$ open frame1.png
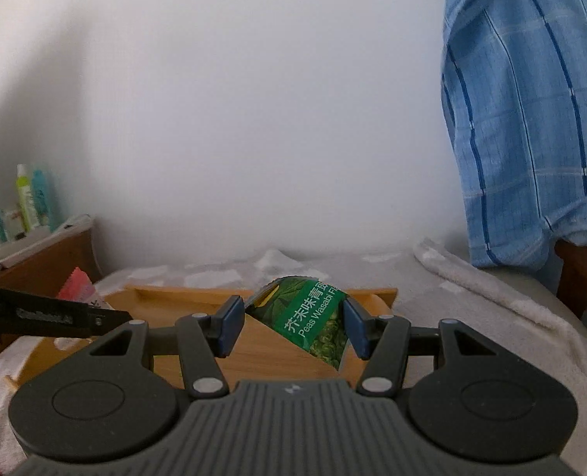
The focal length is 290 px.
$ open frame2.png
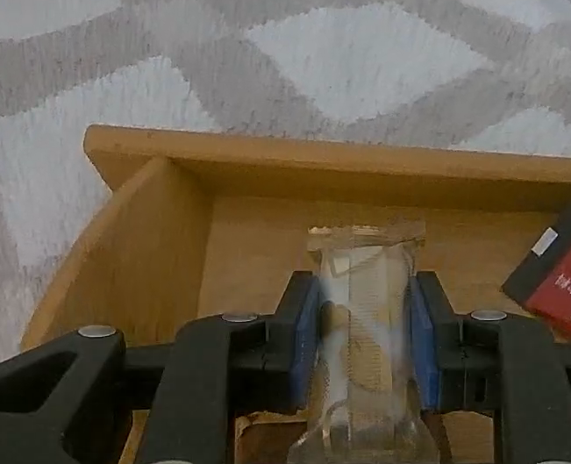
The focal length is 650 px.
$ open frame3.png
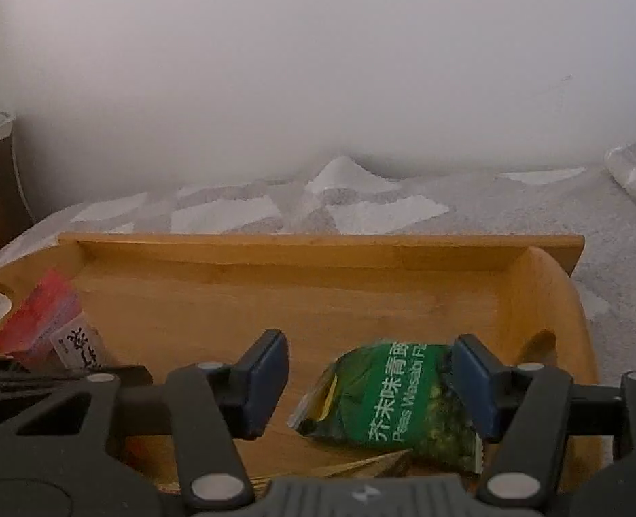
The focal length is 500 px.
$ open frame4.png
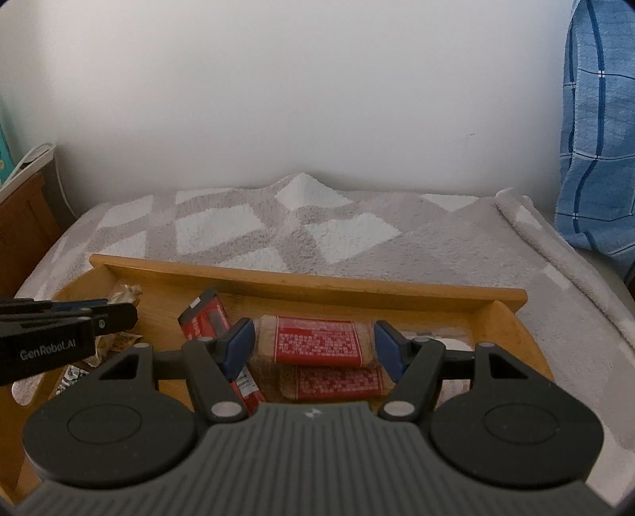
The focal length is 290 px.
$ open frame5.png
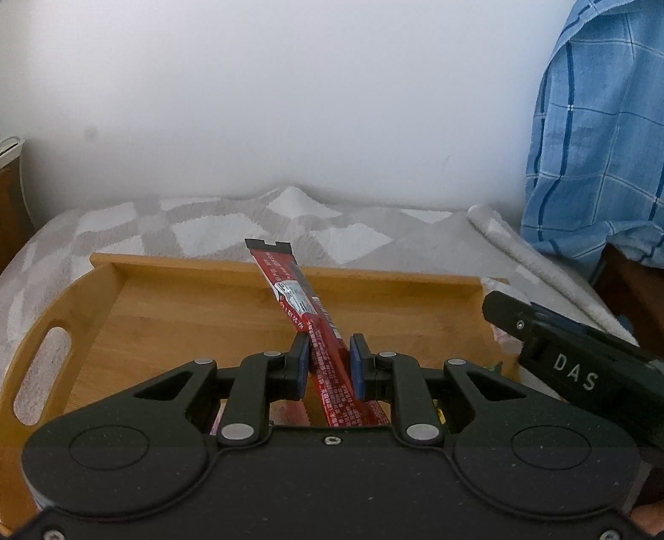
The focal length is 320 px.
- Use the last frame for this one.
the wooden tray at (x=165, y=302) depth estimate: 22.2 centimeters.
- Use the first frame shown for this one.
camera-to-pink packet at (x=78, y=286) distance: 16.1 centimeters.
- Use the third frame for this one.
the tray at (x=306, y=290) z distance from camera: 28.0 centimeters.
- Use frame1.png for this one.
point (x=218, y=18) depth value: 42.4 centimeters.
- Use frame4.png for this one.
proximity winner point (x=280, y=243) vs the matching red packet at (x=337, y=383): The matching red packet at (x=337, y=383).
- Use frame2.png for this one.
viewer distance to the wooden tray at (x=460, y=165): 20.0 centimeters.
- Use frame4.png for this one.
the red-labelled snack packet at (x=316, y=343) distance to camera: 13.8 centimeters.
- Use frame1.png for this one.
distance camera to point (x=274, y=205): 53.3 centimeters.
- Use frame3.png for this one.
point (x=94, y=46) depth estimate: 52.8 centimeters.
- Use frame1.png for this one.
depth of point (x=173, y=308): 34.2 centimeters.
